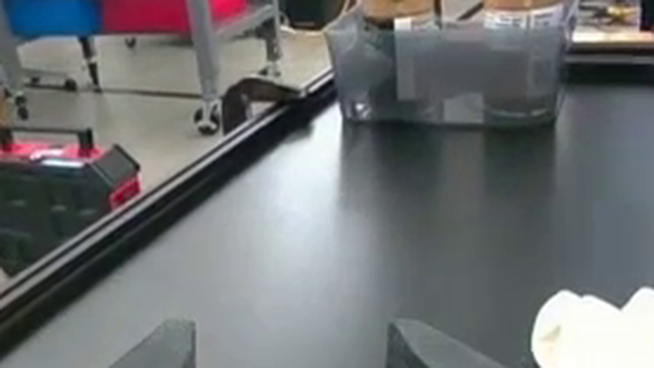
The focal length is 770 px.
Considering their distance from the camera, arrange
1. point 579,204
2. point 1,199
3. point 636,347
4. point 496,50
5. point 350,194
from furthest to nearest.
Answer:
point 1,199
point 496,50
point 350,194
point 579,204
point 636,347

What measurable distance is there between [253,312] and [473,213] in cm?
16.6

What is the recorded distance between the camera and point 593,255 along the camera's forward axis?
0.444 metres

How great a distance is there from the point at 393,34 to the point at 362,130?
0.276ft

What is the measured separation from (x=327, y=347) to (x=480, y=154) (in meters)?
0.256

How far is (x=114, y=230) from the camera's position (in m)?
0.505

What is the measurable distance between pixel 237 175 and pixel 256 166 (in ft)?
0.075

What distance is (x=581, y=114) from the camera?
25.42 inches

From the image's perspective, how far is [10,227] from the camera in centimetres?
212.5

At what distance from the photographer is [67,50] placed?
4542 mm

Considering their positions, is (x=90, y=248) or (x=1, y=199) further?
(x=1, y=199)

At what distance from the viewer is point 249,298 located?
1.424ft

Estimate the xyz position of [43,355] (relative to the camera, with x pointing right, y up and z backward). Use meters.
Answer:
(-0.155, -0.093, -0.397)

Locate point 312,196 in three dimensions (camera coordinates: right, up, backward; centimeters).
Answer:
(-1.2, -1.0, -55.4)

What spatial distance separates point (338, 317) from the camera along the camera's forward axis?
0.409 m

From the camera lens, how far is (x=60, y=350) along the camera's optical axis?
15.78 inches

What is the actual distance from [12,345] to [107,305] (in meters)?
0.059

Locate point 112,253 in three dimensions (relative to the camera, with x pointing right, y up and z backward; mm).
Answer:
(-144, -47, -496)

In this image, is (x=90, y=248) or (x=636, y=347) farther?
(x=90, y=248)

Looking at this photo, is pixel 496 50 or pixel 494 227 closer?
pixel 494 227

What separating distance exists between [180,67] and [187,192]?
3.667 metres

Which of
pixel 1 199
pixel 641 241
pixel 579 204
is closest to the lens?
pixel 641 241

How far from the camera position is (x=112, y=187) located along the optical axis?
193.2 centimetres
